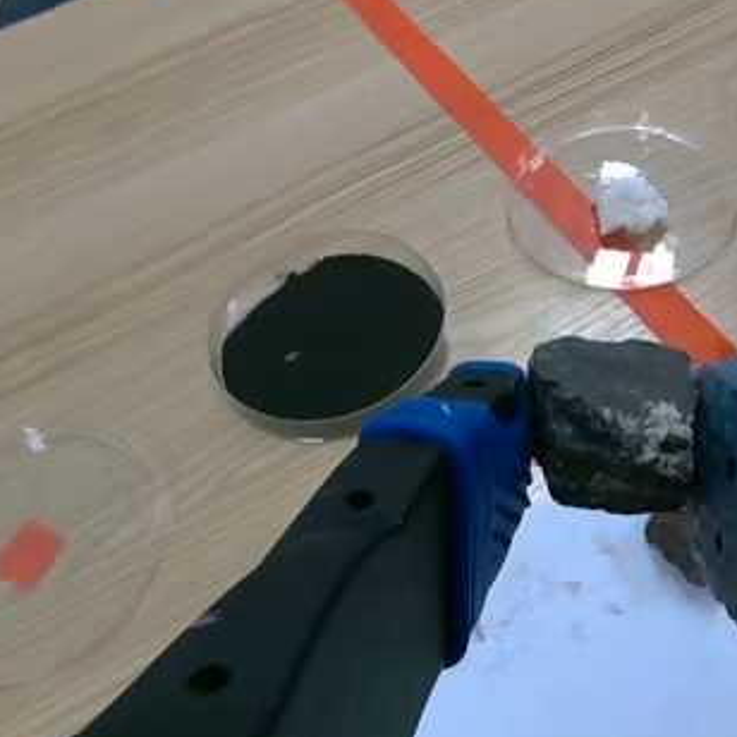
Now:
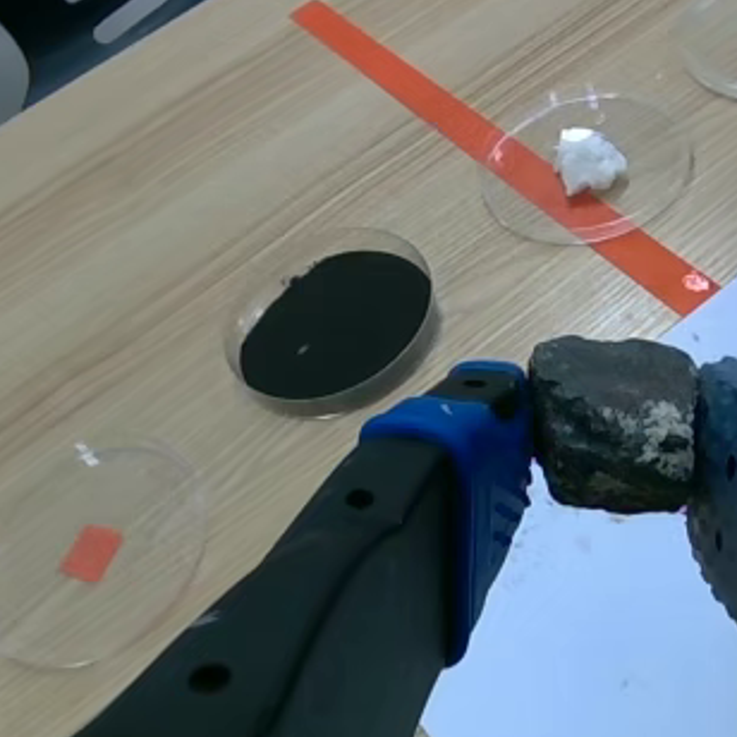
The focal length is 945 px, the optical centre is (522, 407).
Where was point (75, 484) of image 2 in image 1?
[18, 471]
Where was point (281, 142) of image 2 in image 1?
[293, 115]
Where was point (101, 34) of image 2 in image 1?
out of view
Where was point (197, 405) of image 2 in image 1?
[167, 401]
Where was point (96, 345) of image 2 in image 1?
[61, 312]
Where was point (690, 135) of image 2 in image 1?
out of view
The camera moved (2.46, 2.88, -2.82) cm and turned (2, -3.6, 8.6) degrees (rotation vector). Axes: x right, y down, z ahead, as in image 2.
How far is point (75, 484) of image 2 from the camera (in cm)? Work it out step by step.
In image 1: (18, 471)
Lens distortion: small
Without the rotation = (18, 471) rotated by (-2, 3.6, -8.6) degrees = (107, 570)
Disparity in y = 570 - 484 = 86 px
Pixels from centre = 570 - 407 = 163 px
Depth = (focal length * move down - pixels from centre * move ahead) / disparity = (945 * 2.88 - 163 * (-2.82)) / 86 = (2721.6 - (-459.66)) / 86 = 3181.26 / 86 = 37.0 cm
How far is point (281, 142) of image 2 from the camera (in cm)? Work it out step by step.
In image 1: (293, 115)
Lens distortion: small
Without the rotation = (293, 115) rotated by (-2, 3.6, -8.6) degrees = (319, 187)
Disparity in y = 187 - 142 = 45 px
Pixels from centre = 187 - 407 = -220 px
Depth = (focal length * move down - pixels from centre * move ahead) / disparity = (945 * 2.88 - (-220) * (-2.82)) / 45 = (2721.6 - 620.4) / 45 = 2101.2 / 45 = 46.7 cm
